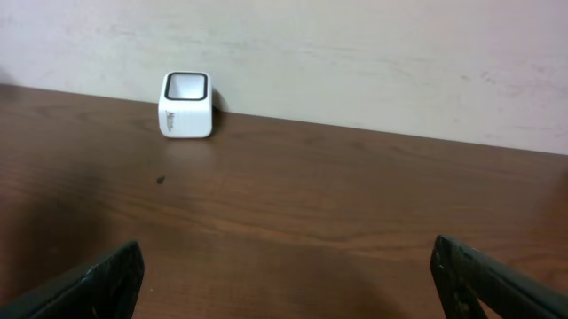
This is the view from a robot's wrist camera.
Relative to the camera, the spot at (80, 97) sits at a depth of 62 centimeters.
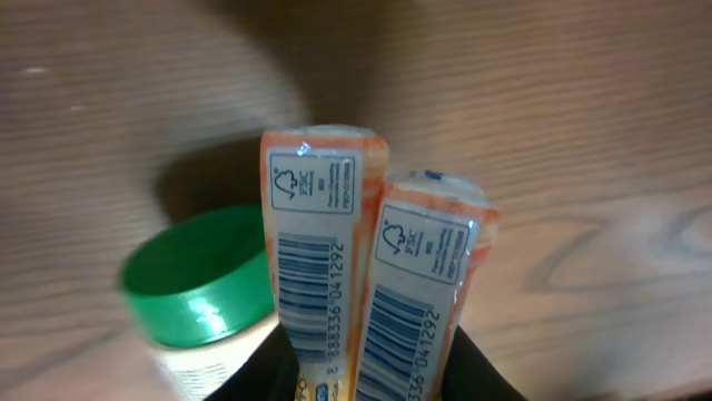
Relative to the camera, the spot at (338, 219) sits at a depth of 7 centimeters.
